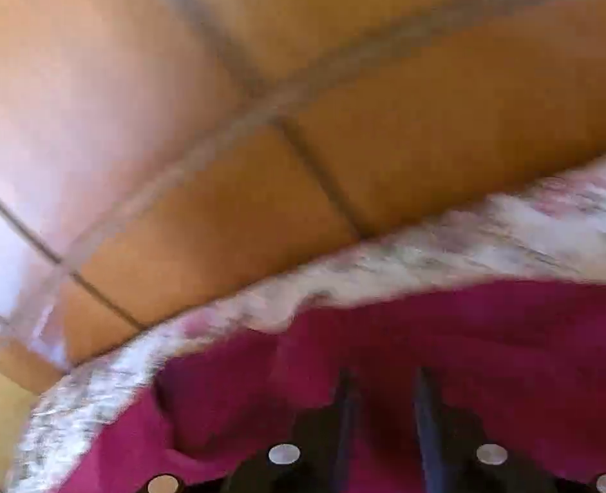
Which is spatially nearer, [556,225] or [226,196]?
[556,225]

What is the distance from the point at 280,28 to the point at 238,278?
0.948 ft

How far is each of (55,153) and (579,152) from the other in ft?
1.772

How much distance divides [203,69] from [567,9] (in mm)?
295

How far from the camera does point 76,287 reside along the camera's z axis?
0.540m

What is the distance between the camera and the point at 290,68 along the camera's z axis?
29.9 centimetres

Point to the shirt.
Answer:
[573,379]

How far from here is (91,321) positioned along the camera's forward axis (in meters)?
0.589

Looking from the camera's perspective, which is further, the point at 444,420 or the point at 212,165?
the point at 212,165

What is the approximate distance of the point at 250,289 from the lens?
374 mm

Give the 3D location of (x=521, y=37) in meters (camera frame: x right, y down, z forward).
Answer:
(0.158, -0.168, 0.241)

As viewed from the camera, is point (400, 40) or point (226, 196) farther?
point (226, 196)

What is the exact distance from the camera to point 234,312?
36.1cm

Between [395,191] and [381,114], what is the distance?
8.0 cm

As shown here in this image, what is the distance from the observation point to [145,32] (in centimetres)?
28.6

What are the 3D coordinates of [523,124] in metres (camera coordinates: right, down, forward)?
(0.183, -0.109, 0.289)

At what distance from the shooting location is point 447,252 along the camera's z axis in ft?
0.798

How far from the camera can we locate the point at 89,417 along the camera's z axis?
43.3 centimetres
